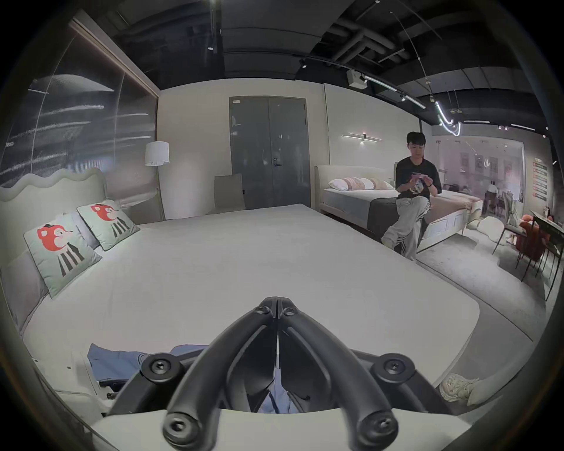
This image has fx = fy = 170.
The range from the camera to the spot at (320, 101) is 8.8 feet.
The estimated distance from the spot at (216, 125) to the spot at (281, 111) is 3.9 feet.
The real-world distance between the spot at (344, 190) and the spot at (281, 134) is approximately 4.9 feet.
